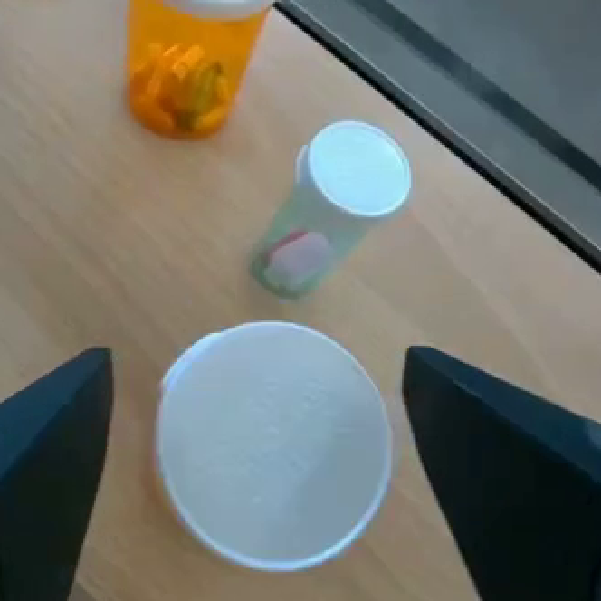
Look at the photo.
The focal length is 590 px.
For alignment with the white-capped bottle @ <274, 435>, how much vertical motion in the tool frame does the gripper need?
0.8 centimeters down
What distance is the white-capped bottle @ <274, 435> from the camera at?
10.8 centimeters
